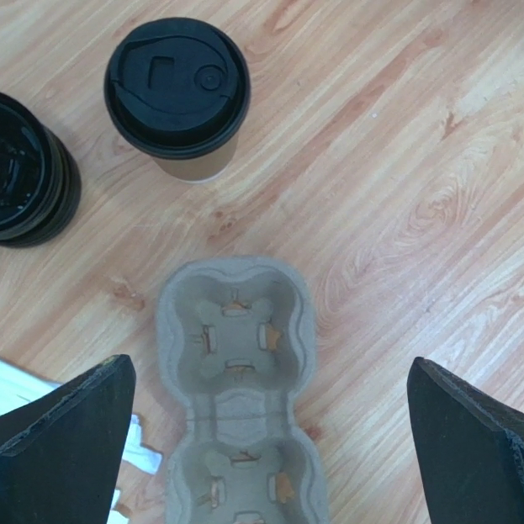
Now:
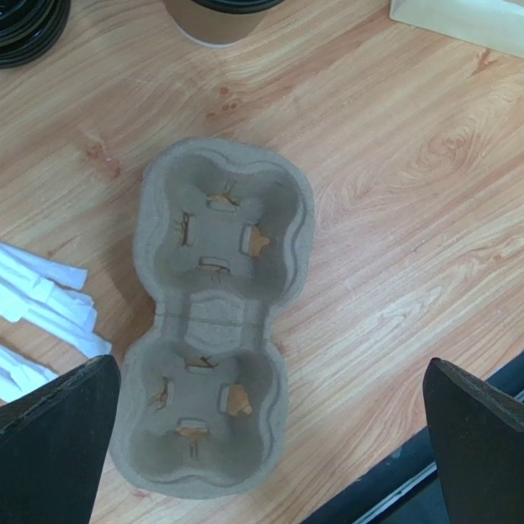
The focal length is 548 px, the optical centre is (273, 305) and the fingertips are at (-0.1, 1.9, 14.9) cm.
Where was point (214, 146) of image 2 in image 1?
[210, 265]
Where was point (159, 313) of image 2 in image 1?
[190, 418]
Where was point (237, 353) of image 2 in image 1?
[273, 442]
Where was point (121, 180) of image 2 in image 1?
[146, 310]
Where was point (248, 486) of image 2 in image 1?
out of view
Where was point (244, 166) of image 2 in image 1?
[239, 275]
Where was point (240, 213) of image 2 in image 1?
[252, 314]
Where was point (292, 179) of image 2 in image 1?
[284, 275]
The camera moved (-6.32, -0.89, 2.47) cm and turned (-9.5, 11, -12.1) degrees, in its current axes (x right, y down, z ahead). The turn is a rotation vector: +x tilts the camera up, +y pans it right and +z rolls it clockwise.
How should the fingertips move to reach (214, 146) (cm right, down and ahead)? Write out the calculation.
Same point in image 1: (210, 265)
Lens distortion: small
Without the rotation = (210, 265) rotated by (9.5, -11, 12.1) degrees = (117, 143)
Parallax in x = 117 - 214 = -97 px
Pixels from centre = 117 - 273 = -156 px
Depth = (focal length * move right - pixels from centre * move ahead) / parallax = (548 * (-6.32) - (-156) * 2.47) / (-97) = (-3463.36 - (-385.32)) / (-97) = -3078.04 / (-97) = 31.7 cm
Right of the camera = (x - centre x) * depth / focal length = (214 - 273) * 31.7 / 548 = -3.4 cm
Down from the camera = (y - centre y) * depth / focal length = (146 - 305) * 31.7 / 548 = -9.2 cm
From the fingertips = (right, down, depth) - fingertips = (-3.4, -9.2, 31.7) - (-0.1, 1.9, 14.9) = (-3.3, -11.1, 16.8) cm
Between the fingers? no
